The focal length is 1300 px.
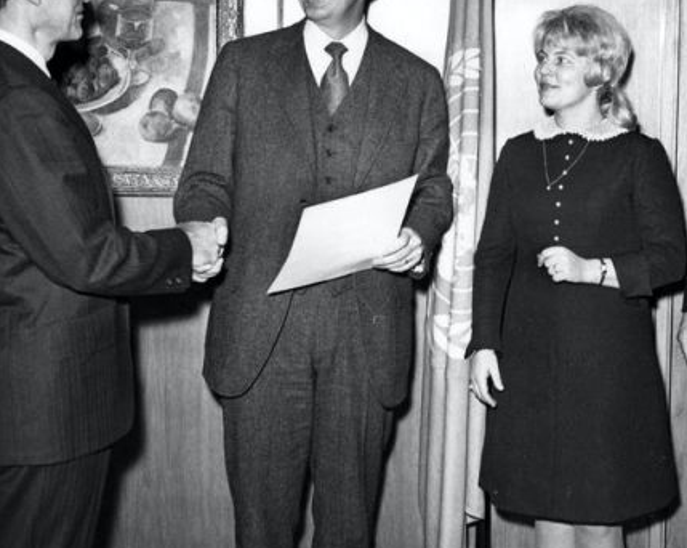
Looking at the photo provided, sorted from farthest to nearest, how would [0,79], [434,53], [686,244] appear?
[434,53]
[686,244]
[0,79]

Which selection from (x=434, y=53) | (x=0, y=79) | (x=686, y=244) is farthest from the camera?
(x=434, y=53)

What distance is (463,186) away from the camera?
326 cm

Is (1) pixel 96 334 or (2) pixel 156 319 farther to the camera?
(2) pixel 156 319

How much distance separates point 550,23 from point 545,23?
19 millimetres

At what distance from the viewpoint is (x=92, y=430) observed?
8.28 feet

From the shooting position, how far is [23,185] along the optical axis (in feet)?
7.83

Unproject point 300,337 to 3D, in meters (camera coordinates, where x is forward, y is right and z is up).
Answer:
(3.07, -0.10, -0.15)

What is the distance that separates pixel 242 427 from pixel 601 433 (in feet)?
2.81

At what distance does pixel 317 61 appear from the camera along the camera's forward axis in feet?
10.4

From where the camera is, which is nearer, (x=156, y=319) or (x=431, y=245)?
(x=431, y=245)

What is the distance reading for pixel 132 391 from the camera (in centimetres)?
269

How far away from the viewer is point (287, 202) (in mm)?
3065

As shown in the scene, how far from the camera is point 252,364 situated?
9.94ft

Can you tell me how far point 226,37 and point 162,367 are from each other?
100cm

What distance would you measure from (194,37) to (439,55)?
2.36ft

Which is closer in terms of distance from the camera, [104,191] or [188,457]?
[104,191]

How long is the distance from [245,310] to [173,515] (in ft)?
3.89

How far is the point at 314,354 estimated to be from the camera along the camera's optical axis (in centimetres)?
308

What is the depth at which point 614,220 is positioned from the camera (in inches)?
124

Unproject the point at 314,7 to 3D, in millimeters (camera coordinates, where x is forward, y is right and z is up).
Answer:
(3109, -66, 628)

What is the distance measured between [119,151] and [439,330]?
3.83ft

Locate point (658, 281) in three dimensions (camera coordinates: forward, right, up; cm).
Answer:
(308, 76, -2)
